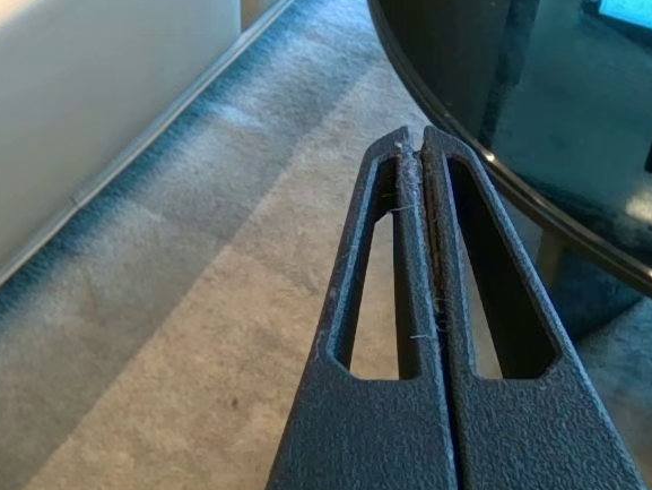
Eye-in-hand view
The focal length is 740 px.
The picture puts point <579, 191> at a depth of 19.5 inches.
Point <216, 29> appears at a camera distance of 40.1 inches.
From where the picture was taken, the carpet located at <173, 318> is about 37.6 inches away.
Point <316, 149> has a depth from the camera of 44.9 inches.
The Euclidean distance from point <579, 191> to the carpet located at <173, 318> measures 23.7 inches.
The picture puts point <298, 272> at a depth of 39.7 inches.
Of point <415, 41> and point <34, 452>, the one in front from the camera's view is point <415, 41>.
